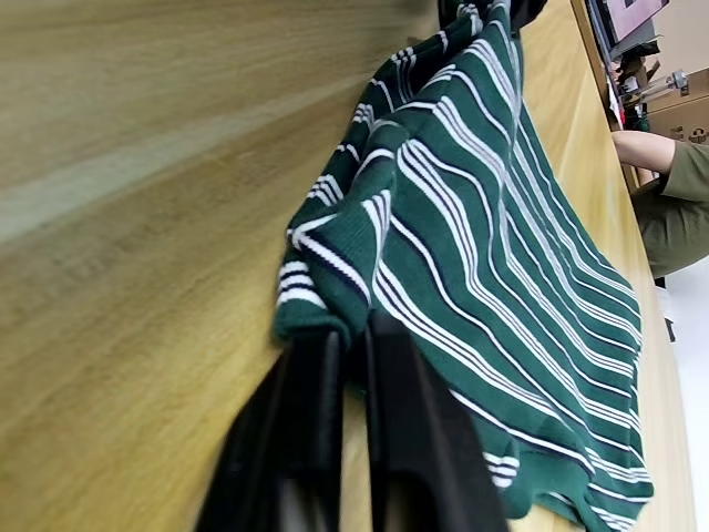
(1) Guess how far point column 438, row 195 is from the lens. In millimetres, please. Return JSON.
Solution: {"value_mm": 122}
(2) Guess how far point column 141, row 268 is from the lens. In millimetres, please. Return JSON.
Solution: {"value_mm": 68}
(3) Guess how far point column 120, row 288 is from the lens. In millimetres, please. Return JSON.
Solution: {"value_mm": 65}
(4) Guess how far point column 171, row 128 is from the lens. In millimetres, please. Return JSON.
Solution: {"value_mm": 78}
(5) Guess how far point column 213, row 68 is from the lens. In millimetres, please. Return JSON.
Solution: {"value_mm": 90}
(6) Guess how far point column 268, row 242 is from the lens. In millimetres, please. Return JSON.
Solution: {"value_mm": 86}
